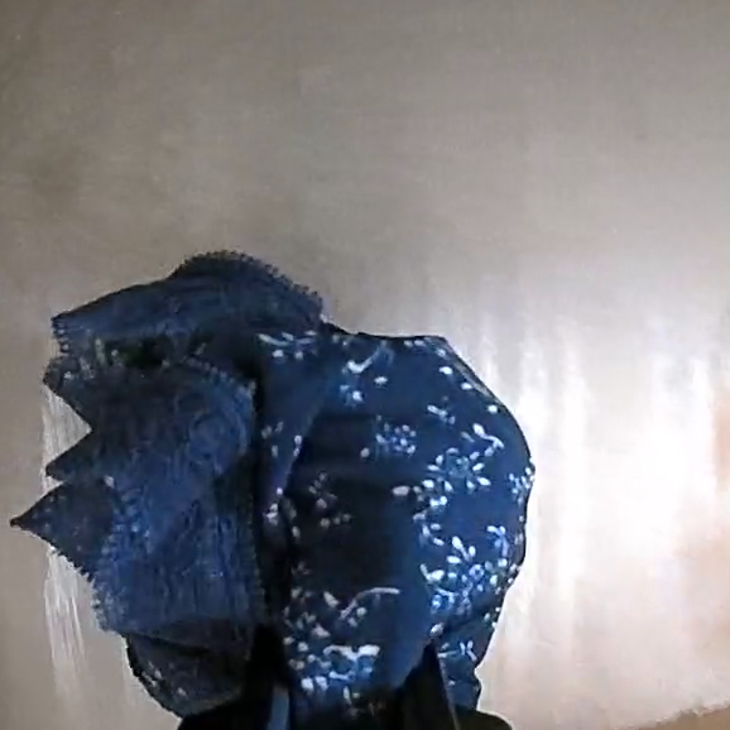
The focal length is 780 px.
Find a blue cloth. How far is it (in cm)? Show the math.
Position in the image: (273, 464)
Endpoints: (180, 714), (342, 331)
Apparent size = √((342 - 180)² + (714 - 331)²) = 416 px
True size ≈ 6.4 cm
Distance = focal length × true size / apparent size = 780 × 6.4 / 416 = 12.0 cm
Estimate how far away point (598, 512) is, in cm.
17.7
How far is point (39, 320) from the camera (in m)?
0.16
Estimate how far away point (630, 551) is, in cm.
17.9
